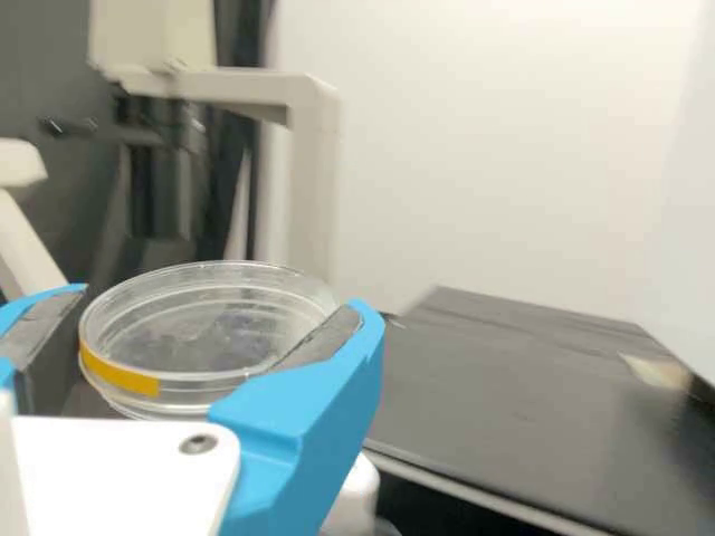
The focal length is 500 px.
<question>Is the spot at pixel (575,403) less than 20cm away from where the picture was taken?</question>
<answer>No</answer>
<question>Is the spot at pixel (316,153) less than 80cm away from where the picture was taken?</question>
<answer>Yes</answer>
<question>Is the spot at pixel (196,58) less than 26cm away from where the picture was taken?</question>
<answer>No</answer>
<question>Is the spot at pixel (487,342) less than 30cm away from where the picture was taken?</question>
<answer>No</answer>
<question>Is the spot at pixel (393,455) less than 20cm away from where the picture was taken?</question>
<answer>No</answer>
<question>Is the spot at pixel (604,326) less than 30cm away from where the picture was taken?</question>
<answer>No</answer>
